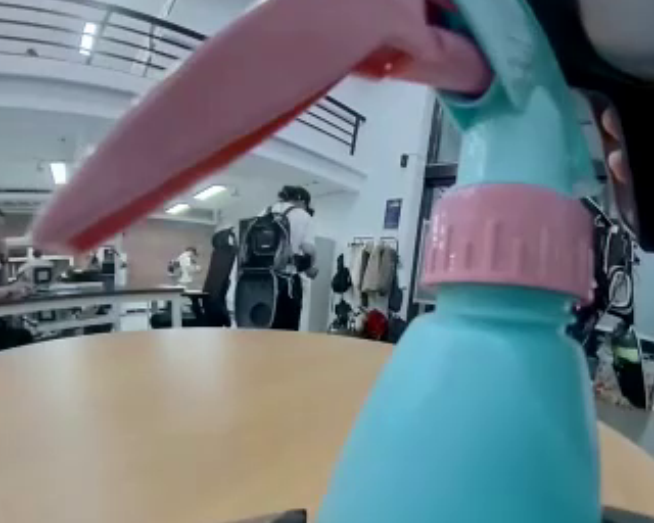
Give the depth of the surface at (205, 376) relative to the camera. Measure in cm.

~38.1 cm

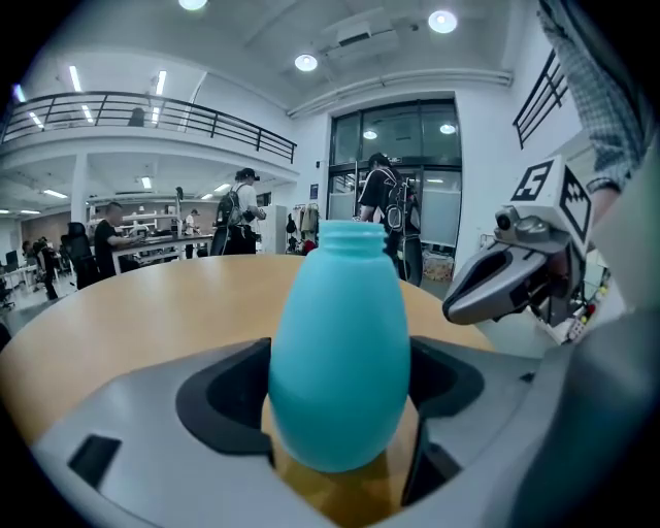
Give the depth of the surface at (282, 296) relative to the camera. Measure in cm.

~31.8 cm

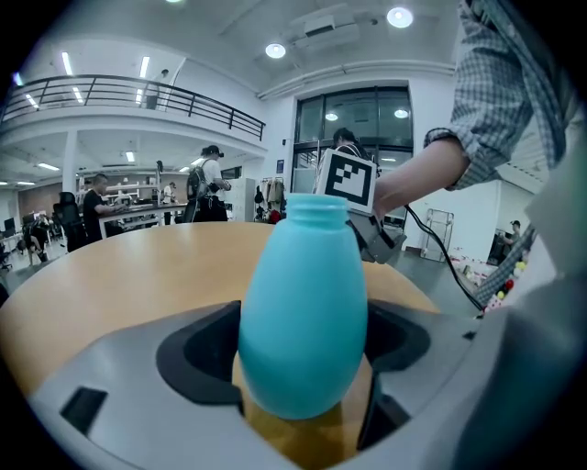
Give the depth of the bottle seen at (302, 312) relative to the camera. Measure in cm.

~5.8 cm

